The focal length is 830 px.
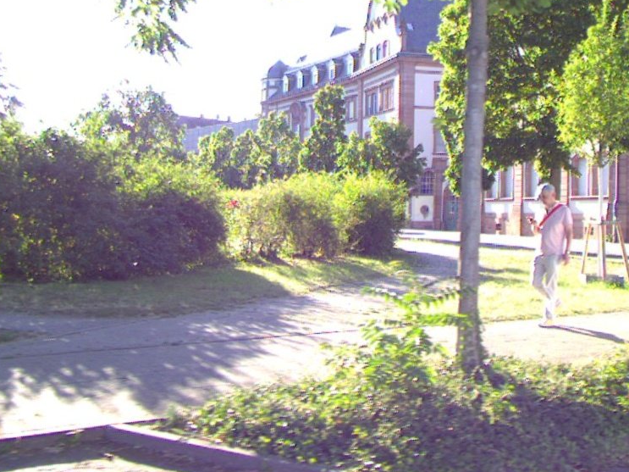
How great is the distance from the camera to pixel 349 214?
20.9 meters

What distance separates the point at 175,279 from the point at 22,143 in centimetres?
343

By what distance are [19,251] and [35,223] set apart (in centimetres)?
49

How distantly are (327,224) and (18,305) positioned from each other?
33.7ft

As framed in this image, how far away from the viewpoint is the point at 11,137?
43.0 feet

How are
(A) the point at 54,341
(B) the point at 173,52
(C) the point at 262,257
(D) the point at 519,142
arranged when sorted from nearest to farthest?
(A) the point at 54,341 → (B) the point at 173,52 → (C) the point at 262,257 → (D) the point at 519,142

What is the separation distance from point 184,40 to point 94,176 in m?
2.66

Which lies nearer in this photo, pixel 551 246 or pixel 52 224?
pixel 551 246

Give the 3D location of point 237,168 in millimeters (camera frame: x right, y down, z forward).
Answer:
(-6450, -5397, 68269)

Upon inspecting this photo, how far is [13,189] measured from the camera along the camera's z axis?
11774 mm

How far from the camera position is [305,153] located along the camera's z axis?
189 feet

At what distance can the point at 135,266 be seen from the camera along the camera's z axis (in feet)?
44.7

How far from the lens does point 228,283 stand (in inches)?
486

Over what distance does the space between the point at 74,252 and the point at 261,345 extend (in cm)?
559

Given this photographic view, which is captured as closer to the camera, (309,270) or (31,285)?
(31,285)

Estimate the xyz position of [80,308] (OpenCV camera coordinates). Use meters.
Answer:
(-2.79, 0.83, 9.79)

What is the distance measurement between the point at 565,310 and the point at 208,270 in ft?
18.5

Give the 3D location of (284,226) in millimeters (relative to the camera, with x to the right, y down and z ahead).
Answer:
(-675, -206, 18199)

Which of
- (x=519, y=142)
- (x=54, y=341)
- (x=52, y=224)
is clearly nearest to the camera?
(x=54, y=341)

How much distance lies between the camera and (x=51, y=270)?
1154cm

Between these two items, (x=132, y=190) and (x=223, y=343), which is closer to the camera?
(x=223, y=343)

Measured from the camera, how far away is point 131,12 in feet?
43.2

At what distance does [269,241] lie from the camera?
59.5 ft
